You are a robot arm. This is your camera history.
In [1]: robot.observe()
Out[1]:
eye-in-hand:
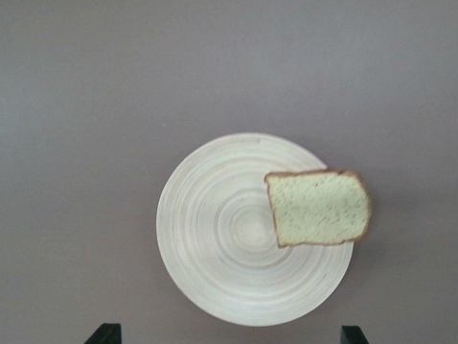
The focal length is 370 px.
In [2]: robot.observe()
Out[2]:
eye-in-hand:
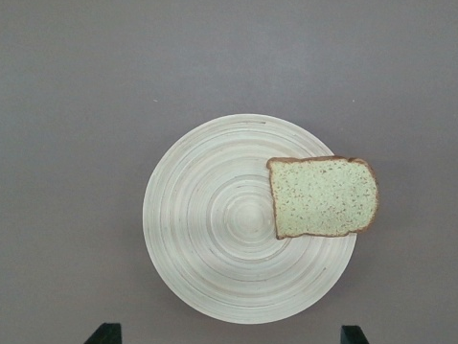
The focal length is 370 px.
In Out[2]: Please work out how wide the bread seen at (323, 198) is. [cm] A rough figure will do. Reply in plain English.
I'd estimate 14 centimetres.
